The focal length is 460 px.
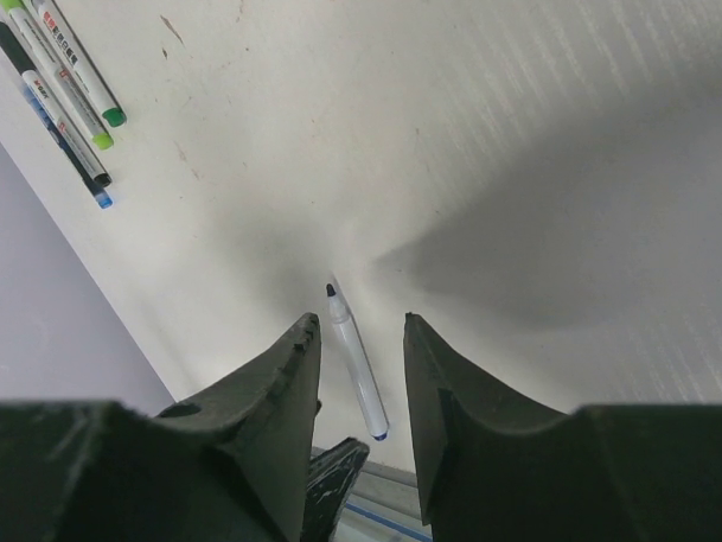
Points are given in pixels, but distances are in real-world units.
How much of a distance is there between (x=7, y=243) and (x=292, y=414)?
32.13 inches

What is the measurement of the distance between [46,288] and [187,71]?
2.250 ft

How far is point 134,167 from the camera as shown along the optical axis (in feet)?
1.008

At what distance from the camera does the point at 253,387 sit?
0.289ft

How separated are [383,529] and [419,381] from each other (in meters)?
0.265

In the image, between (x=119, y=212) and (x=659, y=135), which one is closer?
(x=659, y=135)

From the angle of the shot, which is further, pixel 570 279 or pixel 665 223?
pixel 570 279

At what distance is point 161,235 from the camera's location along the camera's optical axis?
0.337 m

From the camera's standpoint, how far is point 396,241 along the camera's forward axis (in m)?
0.155

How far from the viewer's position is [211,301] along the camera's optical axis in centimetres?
33.4

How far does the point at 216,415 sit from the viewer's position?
72 millimetres

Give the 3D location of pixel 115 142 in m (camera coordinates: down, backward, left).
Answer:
(-0.086, -0.308, 0.164)

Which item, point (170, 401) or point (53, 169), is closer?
point (53, 169)

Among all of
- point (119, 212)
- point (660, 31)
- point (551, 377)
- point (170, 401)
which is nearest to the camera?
point (660, 31)

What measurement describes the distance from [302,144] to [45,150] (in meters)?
0.443

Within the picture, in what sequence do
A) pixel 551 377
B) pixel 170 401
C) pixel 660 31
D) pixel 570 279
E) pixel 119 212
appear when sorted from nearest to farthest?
pixel 660 31, pixel 570 279, pixel 551 377, pixel 119 212, pixel 170 401

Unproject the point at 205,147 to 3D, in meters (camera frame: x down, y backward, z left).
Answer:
(-0.058, -0.219, 0.074)

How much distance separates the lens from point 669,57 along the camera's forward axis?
0.079 metres

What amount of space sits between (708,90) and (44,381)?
0.851 metres

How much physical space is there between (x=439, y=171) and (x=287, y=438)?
0.080 metres

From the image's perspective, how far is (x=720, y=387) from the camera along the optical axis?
0.101 m

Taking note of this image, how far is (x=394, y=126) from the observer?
13.1cm

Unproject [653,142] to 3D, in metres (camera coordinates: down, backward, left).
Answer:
(-0.025, -0.087, -0.056)
